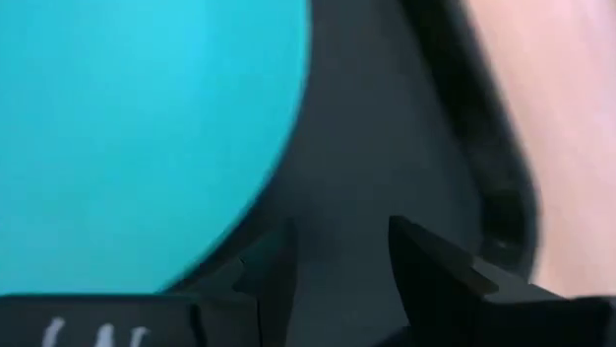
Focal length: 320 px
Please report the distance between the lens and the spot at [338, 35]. 160 millimetres.
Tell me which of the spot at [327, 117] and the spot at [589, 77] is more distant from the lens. The spot at [589, 77].
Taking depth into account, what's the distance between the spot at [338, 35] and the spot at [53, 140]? 132 millimetres.
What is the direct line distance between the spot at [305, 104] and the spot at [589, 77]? 192 millimetres.
